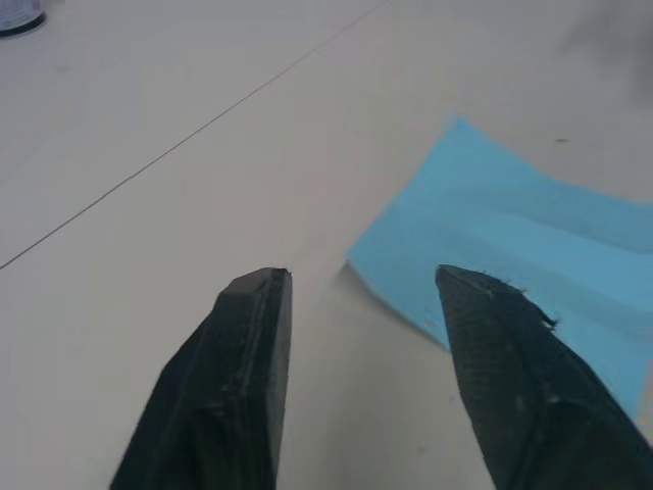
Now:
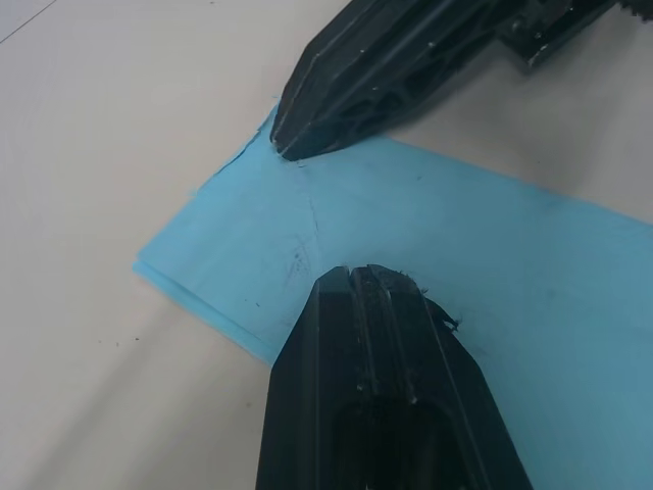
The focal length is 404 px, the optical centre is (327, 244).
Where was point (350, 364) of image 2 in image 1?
on the gripper
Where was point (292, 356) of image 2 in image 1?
on the gripper
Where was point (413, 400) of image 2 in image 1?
on the gripper
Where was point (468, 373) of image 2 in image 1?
on the gripper
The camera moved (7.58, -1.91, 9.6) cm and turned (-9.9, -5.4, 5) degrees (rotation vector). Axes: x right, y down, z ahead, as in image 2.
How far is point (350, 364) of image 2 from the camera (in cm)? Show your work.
Match in image 1: it moves with the camera, so can't triangulate
Depth by eye ≈ 6.0 cm
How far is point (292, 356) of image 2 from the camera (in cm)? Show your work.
Match in image 1: it moves with the camera, so can't triangulate
Depth by eye ≈ 6.5 cm
